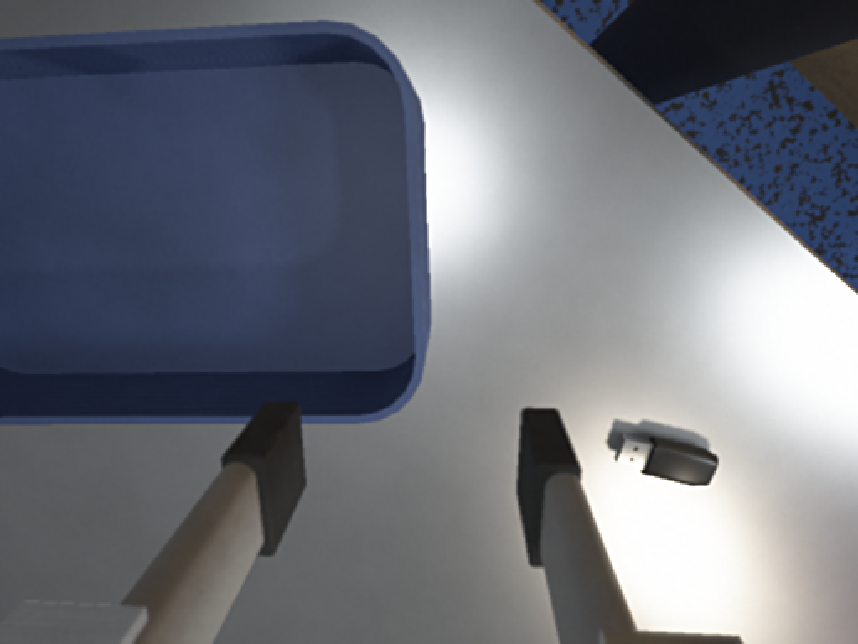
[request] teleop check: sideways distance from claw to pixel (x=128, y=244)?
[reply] left by 12.1 cm
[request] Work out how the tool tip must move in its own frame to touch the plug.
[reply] right by 10.0 cm, then down by 5.0 cm, then forward by 7.7 cm
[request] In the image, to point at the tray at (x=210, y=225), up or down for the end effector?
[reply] up
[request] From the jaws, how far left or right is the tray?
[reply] left by 8.6 cm
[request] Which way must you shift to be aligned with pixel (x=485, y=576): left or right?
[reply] right
